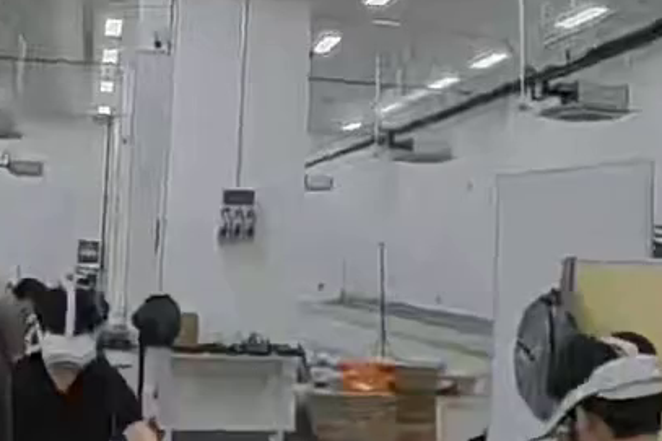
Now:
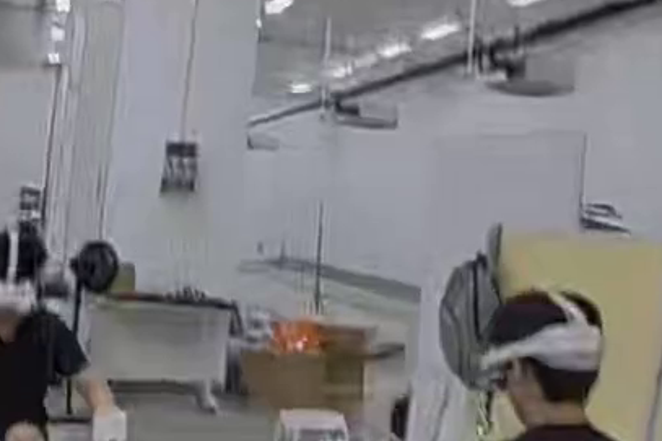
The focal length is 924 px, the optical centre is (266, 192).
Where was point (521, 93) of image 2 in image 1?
[576, 118]
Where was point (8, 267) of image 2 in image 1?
[67, 321]
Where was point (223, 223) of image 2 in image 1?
[285, 268]
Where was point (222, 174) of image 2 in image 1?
[281, 219]
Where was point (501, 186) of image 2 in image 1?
[568, 216]
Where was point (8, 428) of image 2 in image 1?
out of view
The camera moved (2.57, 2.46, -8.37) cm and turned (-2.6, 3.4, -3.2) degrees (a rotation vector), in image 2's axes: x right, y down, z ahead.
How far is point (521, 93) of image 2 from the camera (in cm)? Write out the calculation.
In image 1: (576, 118)
Lens distortion: too large to triangulate
Depth ≈ 883.6 cm
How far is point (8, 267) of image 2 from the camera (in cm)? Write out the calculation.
In image 1: (67, 321)
Lens distortion: small
With the camera's turn undone = (67, 321) rotated by (2.6, -3.4, 3.2) degrees = (4, 267)
Parallax in x = 4 - 8 = -4 px, too small to triangulate
Depth ≈ 298.3 cm
